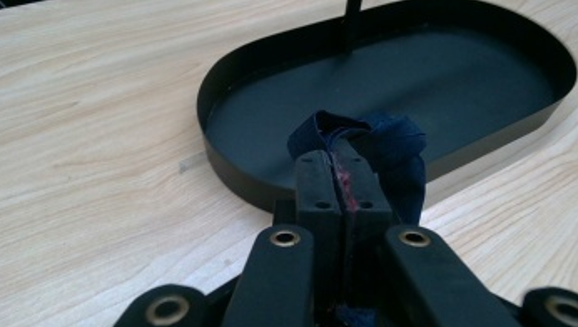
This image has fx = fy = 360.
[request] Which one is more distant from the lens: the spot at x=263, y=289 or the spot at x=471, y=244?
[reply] the spot at x=471, y=244
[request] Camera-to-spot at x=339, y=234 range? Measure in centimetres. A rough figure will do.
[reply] about 8 centimeters
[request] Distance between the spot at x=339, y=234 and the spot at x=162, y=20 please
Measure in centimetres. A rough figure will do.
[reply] about 34 centimeters
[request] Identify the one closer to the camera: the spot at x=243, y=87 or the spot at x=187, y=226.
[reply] the spot at x=187, y=226
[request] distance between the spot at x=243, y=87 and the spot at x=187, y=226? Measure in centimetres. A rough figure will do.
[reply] about 12 centimeters
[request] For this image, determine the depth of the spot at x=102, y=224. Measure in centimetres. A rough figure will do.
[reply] about 21 centimeters
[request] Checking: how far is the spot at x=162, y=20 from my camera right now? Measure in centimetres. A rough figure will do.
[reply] about 35 centimeters
